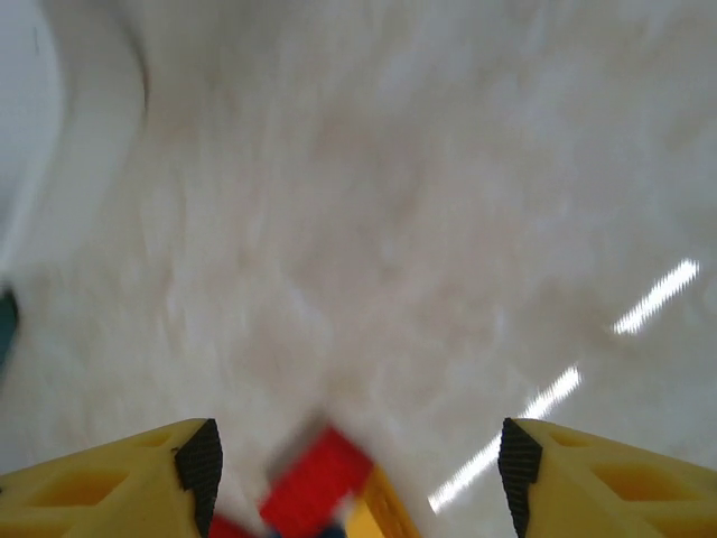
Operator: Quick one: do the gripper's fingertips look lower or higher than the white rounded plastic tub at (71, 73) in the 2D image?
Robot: lower
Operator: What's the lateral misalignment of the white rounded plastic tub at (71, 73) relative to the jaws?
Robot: left 109 mm
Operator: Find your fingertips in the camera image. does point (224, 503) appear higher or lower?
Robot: lower
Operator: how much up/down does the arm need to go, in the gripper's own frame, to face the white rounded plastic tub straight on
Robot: up 69 mm
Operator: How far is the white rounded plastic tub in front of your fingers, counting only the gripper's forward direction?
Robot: 113 mm
